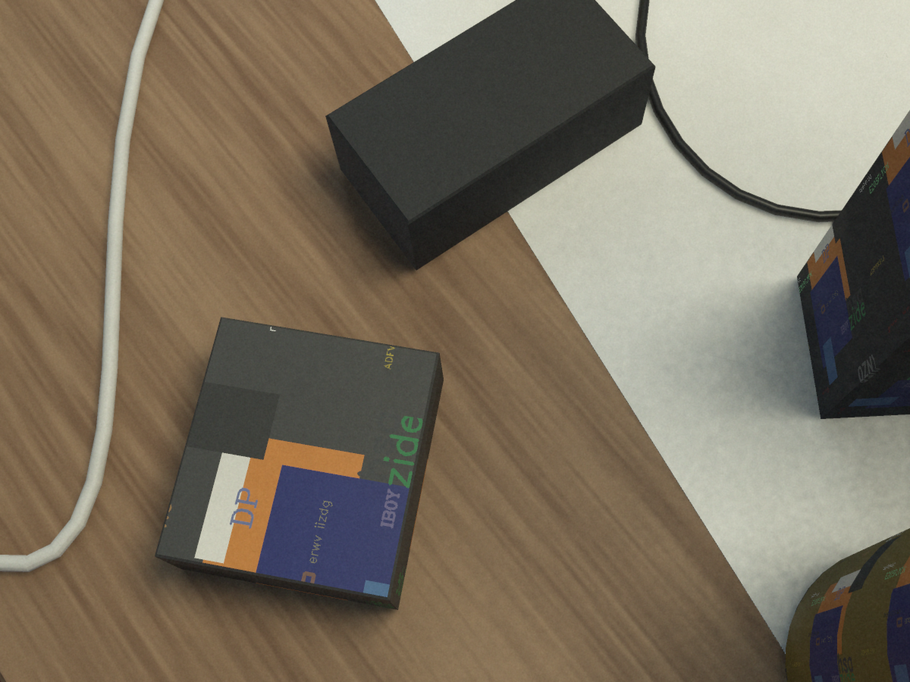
- What's the depth of the box at (490, 120) in this frame (centimeters)?
- around 35.8 cm
- Checking: how far is the spot at (866, 161) from my camera right now (centimeters)?
- around 39.1 cm
- What depth would a depth sensor at the camera report for the spot at (101, 331) (centimeters)?
- around 38.0 cm
- For this image, determine the depth of the spot at (594, 57). Measure in centimeters.
- around 36.5 cm
